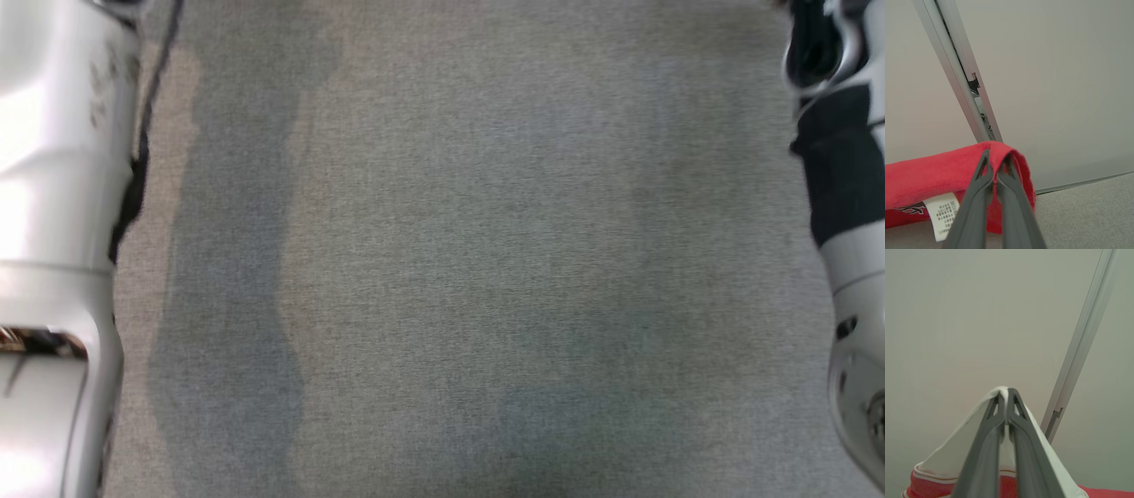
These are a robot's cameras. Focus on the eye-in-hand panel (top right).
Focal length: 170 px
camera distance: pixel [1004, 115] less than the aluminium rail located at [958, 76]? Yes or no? no
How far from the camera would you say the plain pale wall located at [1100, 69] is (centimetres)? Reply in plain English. The camera sees the plain pale wall located at [1100, 69] at a depth of 36.9 centimetres.
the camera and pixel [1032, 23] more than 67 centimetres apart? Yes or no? no
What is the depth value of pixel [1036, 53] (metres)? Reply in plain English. From the viewpoint of this photo, pixel [1036, 53] is 0.348 metres away.
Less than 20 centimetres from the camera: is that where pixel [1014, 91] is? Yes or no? no
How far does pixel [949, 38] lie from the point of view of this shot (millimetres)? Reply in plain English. Pixel [949, 38] appears at a camera distance of 329 millimetres.
